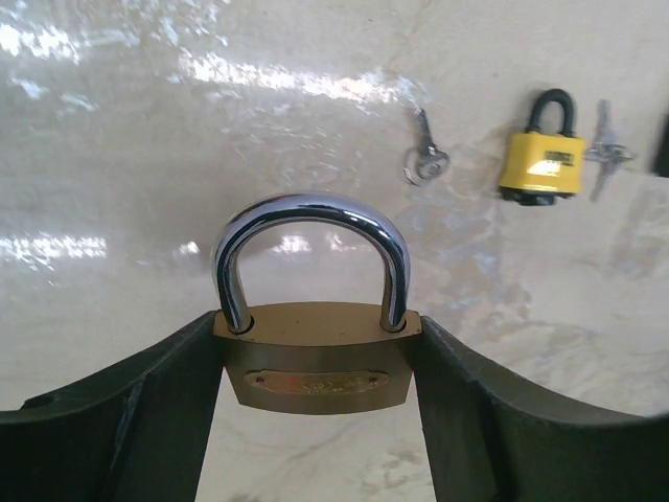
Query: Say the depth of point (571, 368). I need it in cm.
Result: 38 centimetres.
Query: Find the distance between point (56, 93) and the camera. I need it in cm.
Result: 16 centimetres.
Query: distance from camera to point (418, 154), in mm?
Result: 238 millimetres.
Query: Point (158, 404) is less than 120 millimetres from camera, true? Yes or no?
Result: Yes.
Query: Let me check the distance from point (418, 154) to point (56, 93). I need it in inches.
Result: 7 inches.
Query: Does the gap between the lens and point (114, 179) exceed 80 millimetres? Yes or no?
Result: Yes.
